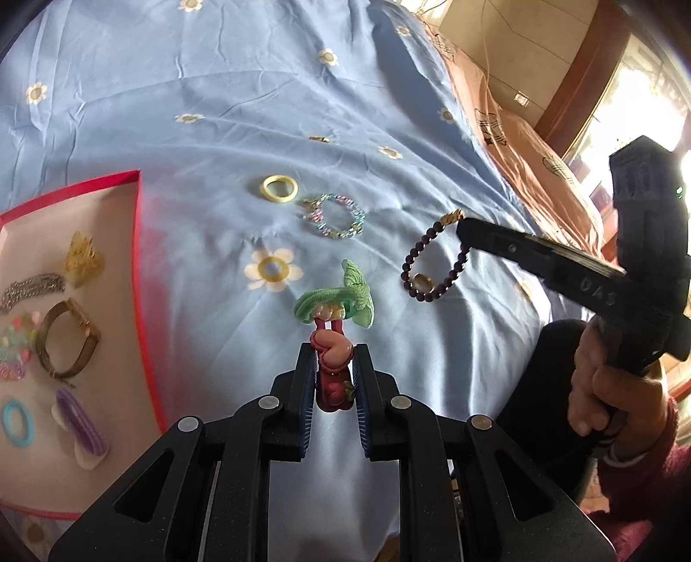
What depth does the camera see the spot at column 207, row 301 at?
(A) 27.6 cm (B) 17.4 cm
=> B
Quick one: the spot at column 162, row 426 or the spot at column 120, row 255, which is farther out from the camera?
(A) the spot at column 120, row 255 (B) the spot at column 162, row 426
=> A
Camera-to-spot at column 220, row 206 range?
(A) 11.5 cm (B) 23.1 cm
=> B
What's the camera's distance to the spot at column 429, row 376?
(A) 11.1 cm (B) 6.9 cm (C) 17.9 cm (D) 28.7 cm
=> C
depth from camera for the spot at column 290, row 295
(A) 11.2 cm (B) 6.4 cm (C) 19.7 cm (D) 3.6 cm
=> C
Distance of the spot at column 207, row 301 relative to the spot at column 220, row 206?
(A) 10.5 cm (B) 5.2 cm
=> A
